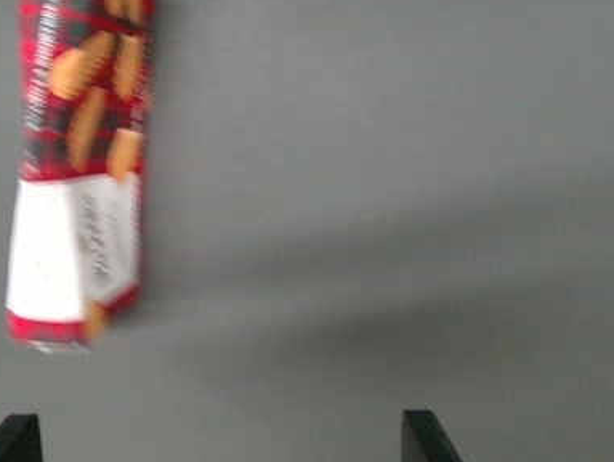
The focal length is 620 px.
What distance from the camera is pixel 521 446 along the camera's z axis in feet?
1.459

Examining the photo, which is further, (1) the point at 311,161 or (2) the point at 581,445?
(2) the point at 581,445

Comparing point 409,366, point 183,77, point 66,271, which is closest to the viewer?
point 66,271

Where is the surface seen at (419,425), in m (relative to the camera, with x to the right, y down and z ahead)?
(0.024, 0.043, 0.139)

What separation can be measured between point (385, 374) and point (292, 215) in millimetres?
128

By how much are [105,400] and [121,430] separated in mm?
25

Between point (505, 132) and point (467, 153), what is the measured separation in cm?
2.7

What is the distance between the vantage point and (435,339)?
432 millimetres

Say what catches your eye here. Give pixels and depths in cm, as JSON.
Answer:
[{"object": "red cookie box", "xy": [79, 143], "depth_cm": 33.0}]

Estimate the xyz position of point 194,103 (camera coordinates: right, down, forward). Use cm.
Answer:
(-7.5, -8.4, 40.6)

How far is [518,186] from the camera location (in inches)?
16.35

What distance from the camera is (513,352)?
0.434 m

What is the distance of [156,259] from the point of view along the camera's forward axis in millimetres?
422

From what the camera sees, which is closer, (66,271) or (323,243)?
(66,271)

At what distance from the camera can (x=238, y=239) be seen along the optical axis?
0.421 m

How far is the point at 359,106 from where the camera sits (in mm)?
407

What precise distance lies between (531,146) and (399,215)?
9.5 cm

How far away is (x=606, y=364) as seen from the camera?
0.435 meters
